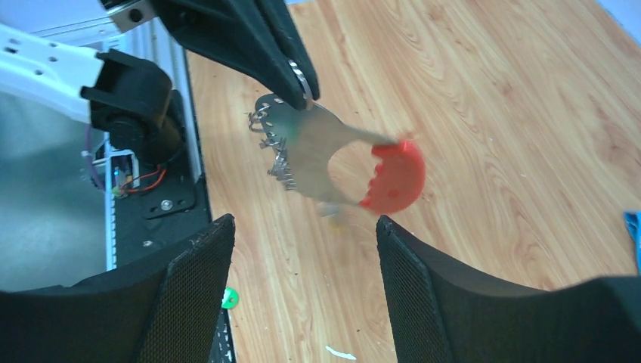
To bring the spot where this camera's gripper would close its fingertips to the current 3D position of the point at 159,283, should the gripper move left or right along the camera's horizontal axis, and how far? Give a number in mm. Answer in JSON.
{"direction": "left", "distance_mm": 32}

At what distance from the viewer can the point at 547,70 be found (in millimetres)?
504

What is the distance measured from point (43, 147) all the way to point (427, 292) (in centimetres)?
58.2

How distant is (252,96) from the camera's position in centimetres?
49.9

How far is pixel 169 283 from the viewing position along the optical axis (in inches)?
3.24

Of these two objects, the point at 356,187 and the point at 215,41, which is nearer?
the point at 215,41

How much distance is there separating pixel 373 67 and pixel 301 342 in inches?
15.96

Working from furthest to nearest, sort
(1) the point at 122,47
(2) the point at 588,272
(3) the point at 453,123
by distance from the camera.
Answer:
(1) the point at 122,47 > (3) the point at 453,123 > (2) the point at 588,272

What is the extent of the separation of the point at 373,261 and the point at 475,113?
26.8cm

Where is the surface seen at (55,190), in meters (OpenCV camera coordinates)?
(-0.356, 0.014, 0.438)

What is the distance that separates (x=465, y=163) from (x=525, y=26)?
30.2cm

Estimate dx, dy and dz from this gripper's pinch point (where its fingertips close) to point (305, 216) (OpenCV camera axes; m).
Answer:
(-0.010, 0.028, 0.266)

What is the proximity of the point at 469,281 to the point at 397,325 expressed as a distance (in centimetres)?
4.3

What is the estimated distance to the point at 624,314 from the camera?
32 millimetres

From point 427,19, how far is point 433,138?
0.243 metres

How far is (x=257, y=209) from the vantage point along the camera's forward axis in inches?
16.58

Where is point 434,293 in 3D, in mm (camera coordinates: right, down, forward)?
(27, 26, 74)

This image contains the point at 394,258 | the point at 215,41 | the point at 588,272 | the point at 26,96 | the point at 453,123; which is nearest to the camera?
the point at 394,258

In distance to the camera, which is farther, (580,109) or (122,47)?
(122,47)

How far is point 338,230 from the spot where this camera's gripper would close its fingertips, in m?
0.263

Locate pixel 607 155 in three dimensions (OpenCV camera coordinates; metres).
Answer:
(0.396, -0.033, 0.440)

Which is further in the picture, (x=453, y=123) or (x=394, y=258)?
(x=453, y=123)

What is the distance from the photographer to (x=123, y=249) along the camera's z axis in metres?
0.399

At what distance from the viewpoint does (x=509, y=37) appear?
0.536m

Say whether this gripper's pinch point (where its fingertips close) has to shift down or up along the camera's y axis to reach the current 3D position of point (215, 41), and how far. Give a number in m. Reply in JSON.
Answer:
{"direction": "up", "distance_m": 0.080}

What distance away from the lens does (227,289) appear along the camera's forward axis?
1.238 feet

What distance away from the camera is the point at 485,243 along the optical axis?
0.394 meters
